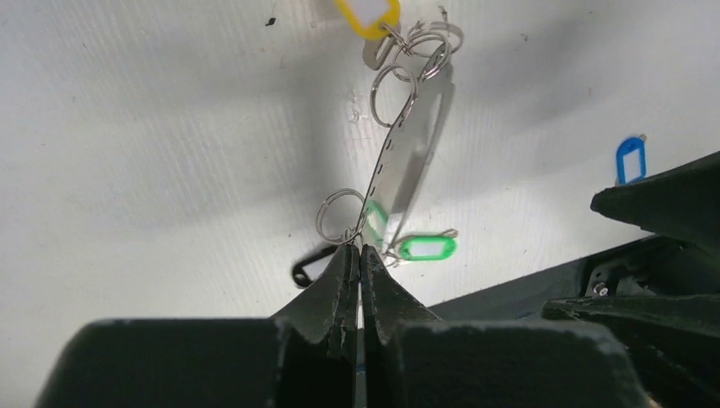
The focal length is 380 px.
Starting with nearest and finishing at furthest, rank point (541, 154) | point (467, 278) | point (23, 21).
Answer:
point (23, 21)
point (541, 154)
point (467, 278)

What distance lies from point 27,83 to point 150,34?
0.201 feet

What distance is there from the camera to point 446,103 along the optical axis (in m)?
0.234

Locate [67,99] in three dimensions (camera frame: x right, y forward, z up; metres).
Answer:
(-0.143, 0.182, 0.051)

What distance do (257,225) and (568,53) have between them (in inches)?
9.05

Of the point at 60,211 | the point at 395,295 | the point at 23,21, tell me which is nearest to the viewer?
the point at 395,295

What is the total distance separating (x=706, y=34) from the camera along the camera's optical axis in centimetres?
25.6

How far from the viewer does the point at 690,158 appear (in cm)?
31.9

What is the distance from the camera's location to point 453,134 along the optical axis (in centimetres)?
24.7

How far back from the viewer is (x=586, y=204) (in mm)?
315

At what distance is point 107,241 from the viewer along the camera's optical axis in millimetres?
225

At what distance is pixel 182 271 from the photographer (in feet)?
0.819

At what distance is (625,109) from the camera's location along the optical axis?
0.273m

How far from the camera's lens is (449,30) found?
211mm

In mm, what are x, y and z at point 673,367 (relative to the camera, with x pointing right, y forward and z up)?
(113, 131, -59)

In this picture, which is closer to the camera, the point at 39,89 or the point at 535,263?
the point at 39,89

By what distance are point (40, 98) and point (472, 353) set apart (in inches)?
9.02

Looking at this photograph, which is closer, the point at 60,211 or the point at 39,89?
the point at 39,89

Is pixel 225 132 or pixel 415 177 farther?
pixel 415 177

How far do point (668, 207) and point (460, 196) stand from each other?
122 millimetres

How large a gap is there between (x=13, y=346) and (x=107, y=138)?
0.554ft

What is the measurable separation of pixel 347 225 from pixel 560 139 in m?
0.168

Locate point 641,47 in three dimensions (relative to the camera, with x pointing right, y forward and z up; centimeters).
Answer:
(19.0, 24.8, 10.6)
